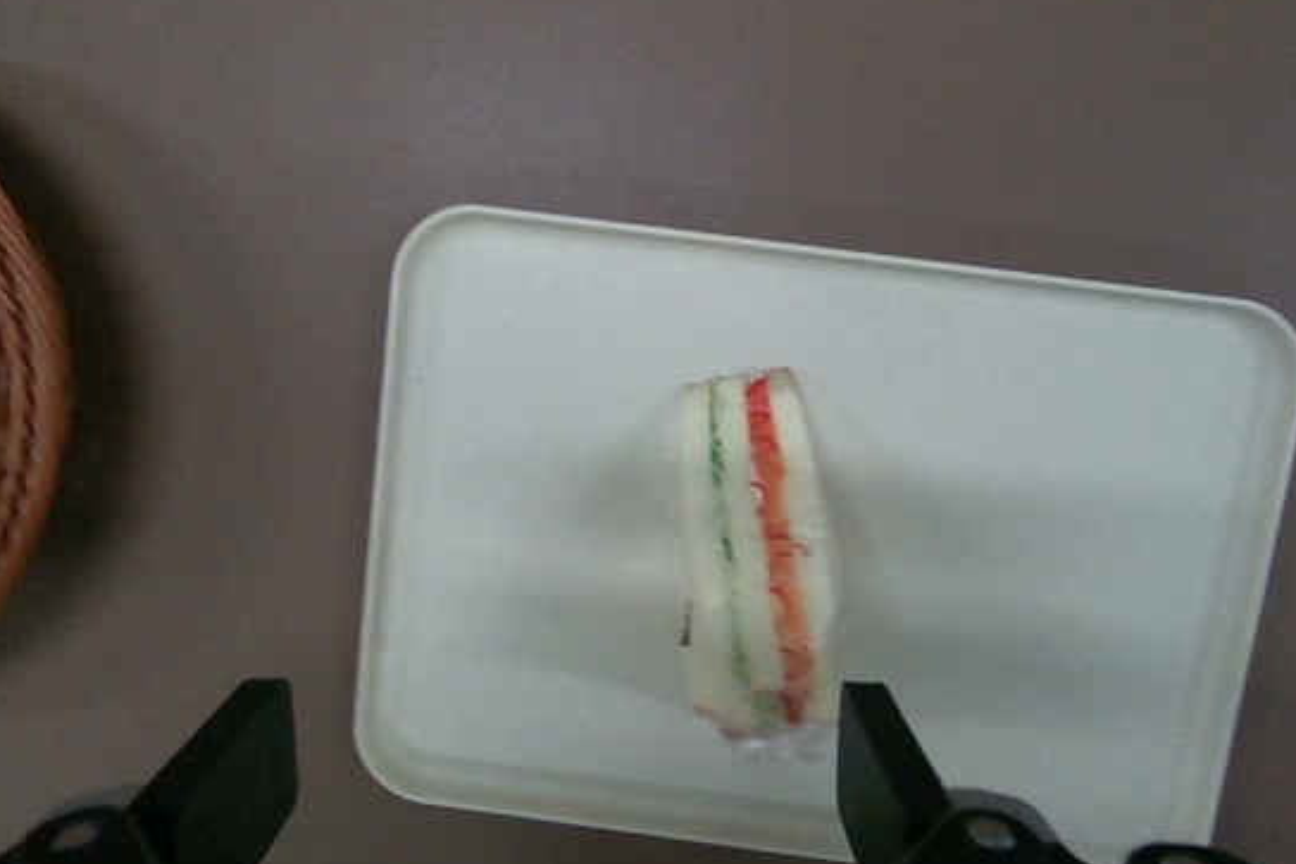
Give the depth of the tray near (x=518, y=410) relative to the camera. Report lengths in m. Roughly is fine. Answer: 0.40 m
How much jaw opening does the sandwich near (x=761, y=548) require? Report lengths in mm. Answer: 53 mm
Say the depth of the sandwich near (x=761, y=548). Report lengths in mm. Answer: 338 mm
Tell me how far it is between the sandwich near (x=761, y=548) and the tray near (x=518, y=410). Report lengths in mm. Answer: 125 mm
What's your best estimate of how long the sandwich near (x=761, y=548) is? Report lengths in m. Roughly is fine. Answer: 0.15 m
